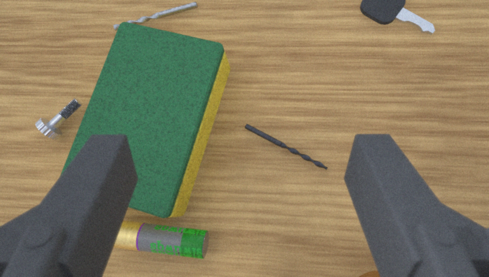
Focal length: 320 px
To be in line with the bolt at (57, 120), the fingertips should slide 107 millimeters left.
To be in line with the surface at (360, 53), the fingertips should slide 69 millimeters right.
To be in line with the drill bit at (162, 14), the fingertips should slide 49 millimeters left.
To be in line with the drill bit at (283, 145), the fingertips should slide 23 millimeters right.
To be in line with the sponge at (158, 110), the fingertips should slide 42 millimeters left.
